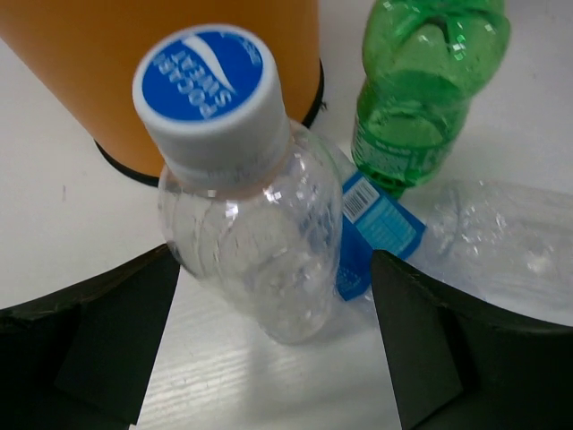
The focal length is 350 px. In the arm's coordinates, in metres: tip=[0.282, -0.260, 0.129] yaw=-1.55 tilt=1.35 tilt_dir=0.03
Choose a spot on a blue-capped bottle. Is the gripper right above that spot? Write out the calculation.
Blue-capped bottle: at (252, 199)
Going straight down, the gripper lands at: (272, 257)
Error right in the picture ≈ 0.000 m
Error up in the picture ≈ -0.006 m (measured in the arm's xy plane; from this camera angle, the point appears above the landing spot)
Picture right, in the arm's axes = (cos(yaw), sin(yaw)) = (cos(-1.55), sin(-1.55)) = (0.021, -1.000)
Picture up, in the arm's axes = (-sin(yaw), cos(yaw)) = (1.000, 0.021)
Move = error right * picture right + error up * picture up = 0.000 * (0.021, -1.000) + (-0.006) * (1.000, 0.021) = (-0.006, 0.000) m
Target = tip + move = (0.282, -0.260) + (-0.006, 0.000) = (0.276, -0.260) m
Length of the move = sqrt((-0.006)^2 + 0.000^2) = 0.006 m
Lined up (within 0.02 m)? 0.006 < 0.02, so yes
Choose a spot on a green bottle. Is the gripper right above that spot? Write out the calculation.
Green bottle: at (432, 53)
Going straight down, the gripper lands at: (272, 257)
Error right in the picture ≈ 0.071 m
Error up in the picture ≈ 0.080 m
Picture right, in the arm's axes = (cos(yaw), sin(yaw)) = (cos(-1.55), sin(-1.55)) = (0.021, -1.000)
Picture up, in the arm's axes = (-sin(yaw), cos(yaw)) = (1.000, 0.021)
Move = error right * picture right + error up * picture up = 0.071 * (0.021, -1.000) + 0.080 * (1.000, 0.021) = (0.081, -0.069) m
Target = tip + move = (0.282, -0.260) + (0.081, -0.069) = (0.363, -0.329) m
Length of the move = sqrt(0.081^2 + (-0.069)^2) = 0.106 m
Lined up (within 0.02 m)? 0.106 >= 0.02, so no
